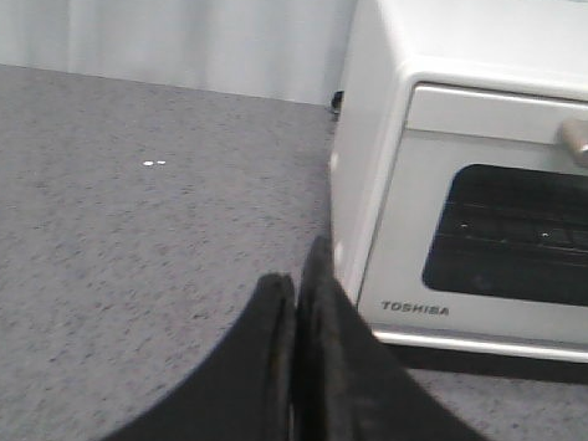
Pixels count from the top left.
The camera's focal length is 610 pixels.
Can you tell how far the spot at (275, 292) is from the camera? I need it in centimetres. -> 11.2cm
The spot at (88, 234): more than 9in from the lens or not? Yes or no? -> yes
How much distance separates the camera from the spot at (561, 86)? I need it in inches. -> 11.2in
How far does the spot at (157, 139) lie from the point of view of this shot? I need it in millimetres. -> 601mm
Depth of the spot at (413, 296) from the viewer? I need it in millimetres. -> 365mm
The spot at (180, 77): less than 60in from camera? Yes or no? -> yes
